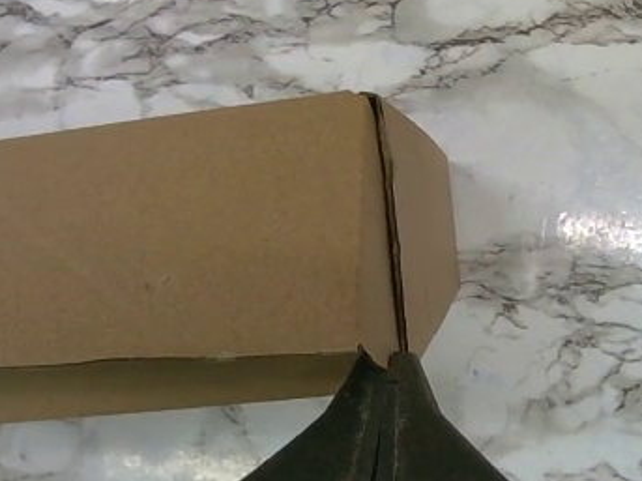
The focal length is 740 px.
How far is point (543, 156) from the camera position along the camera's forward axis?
0.322 m

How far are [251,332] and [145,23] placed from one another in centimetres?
28.7

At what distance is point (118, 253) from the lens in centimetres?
14.7

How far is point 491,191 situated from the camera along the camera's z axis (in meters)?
0.326

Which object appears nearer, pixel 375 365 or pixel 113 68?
pixel 375 365

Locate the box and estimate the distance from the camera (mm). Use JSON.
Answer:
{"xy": [98, 253], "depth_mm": 148}

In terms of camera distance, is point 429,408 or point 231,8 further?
point 231,8

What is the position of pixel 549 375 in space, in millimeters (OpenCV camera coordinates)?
(101, 60, 313)

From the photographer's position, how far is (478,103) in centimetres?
33.1

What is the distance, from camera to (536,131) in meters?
0.324

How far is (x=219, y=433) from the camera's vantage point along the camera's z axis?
350 mm

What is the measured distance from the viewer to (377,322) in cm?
13.7

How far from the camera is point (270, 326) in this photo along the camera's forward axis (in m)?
0.128

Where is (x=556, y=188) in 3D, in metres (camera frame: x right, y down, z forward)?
(0.105, -0.023, 0.319)

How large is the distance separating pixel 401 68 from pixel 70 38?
168 millimetres

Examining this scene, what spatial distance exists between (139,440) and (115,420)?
1.6 centimetres

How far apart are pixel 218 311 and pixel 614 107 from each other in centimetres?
24.6

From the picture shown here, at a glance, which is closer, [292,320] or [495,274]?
[292,320]
